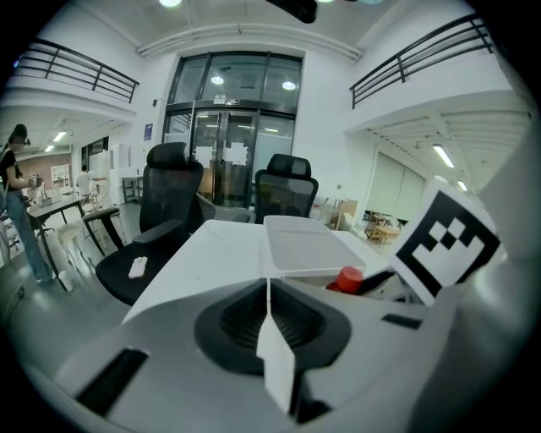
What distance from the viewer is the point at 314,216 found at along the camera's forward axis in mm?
2572

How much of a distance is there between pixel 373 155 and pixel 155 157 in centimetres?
429.3

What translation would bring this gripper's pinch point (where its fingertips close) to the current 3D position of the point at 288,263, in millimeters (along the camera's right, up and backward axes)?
(24, -24, -94)

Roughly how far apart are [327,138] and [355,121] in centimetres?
74.0

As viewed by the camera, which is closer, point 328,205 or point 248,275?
point 248,275

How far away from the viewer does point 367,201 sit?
310.1cm

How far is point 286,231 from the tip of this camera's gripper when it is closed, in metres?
0.215

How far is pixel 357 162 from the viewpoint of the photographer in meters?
2.757

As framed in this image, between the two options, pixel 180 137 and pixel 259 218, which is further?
pixel 180 137

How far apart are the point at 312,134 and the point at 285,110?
34.30 inches

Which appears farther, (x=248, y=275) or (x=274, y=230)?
(x=274, y=230)

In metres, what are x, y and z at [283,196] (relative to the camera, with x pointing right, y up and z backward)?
(0.112, 0.158, -0.987)

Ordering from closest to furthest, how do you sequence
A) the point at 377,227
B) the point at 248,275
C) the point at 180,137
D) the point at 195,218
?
1. the point at 248,275
2. the point at 195,218
3. the point at 180,137
4. the point at 377,227

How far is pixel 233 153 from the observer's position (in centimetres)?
280.9

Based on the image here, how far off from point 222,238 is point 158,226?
28.5 cm

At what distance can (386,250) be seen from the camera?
254.2 cm

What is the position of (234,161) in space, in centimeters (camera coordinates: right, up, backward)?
(-83.2, 133.9, -286.9)

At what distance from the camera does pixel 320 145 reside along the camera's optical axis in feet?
8.629

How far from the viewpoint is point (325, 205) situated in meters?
2.767

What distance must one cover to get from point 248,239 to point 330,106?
361.9 cm

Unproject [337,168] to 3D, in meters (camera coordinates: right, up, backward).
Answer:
(1.673, 1.180, -2.805)

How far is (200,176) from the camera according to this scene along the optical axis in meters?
0.695

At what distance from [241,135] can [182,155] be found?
258.3 cm

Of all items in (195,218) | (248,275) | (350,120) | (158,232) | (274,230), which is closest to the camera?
(248,275)

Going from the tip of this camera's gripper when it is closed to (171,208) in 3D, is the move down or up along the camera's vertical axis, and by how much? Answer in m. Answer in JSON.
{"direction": "up", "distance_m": 0.106}

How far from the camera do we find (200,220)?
2.987ft

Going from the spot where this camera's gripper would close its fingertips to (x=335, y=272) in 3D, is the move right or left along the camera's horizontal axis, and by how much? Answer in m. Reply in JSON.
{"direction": "right", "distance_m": 0.106}
